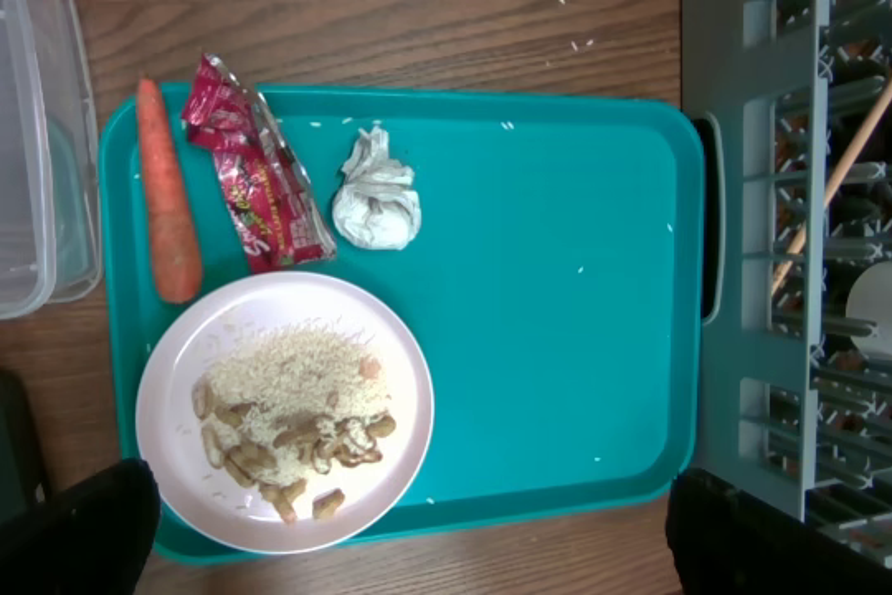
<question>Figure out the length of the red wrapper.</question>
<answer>That's around 123mm.</answer>
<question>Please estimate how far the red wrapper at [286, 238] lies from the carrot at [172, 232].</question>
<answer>65mm or so.</answer>
